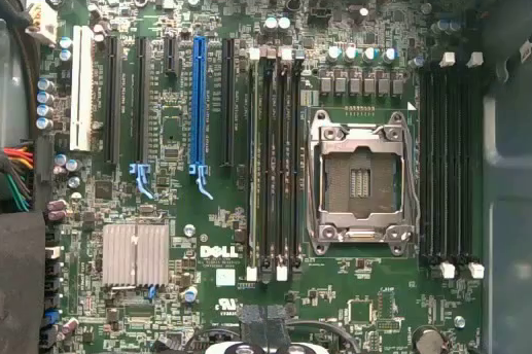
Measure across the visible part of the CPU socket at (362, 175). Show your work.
True span: about 8.4 cm
Edges: (362, 241), (363, 124)
Span in the image = sqrt((363 - 362)^2 + (241 - 124)^2) = 117 px
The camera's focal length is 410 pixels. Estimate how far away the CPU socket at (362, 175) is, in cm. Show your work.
Distance from the camera = focal length * true span / span in the image = 410 * 8.4 / 117 = 29.4 cm
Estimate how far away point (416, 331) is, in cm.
29.3
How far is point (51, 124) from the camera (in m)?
0.291
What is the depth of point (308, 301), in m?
0.292
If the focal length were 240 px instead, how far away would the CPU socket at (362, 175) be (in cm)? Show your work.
Distance from the camera = focal length * true span / span in the image = 240 * 8.4 / 117 = 17.2 cm
